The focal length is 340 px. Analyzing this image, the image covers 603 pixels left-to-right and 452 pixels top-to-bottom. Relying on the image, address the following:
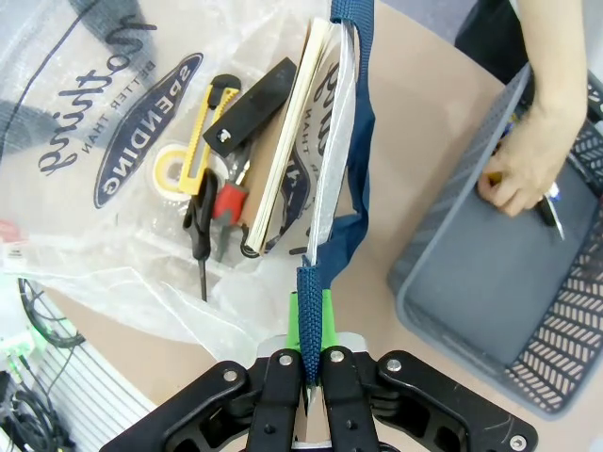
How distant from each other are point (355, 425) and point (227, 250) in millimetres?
317

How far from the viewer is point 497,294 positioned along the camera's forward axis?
1.167ft

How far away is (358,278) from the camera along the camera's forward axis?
14.71 inches

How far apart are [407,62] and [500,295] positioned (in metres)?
0.289

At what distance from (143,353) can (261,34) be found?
44.4 centimetres

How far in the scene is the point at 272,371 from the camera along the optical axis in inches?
3.90

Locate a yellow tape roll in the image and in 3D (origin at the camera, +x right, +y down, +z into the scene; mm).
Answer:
(171, 171), at (-149, -70, 368)

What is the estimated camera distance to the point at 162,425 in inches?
2.94

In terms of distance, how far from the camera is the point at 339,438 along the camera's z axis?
0.071 meters

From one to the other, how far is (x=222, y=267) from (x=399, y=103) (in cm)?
26.6

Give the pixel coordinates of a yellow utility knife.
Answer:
[203,141]

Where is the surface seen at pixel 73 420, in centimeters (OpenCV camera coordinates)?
(-51.9, 42.5, 56.5)

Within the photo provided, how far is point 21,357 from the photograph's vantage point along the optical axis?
0.532m

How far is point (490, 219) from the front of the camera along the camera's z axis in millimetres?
356

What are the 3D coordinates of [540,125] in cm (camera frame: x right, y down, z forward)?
(20.4, -9.2, 23.3)

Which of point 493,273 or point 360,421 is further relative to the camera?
point 493,273

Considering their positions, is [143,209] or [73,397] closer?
[143,209]

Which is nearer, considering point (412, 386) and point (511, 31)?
point (412, 386)

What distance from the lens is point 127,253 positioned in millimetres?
385
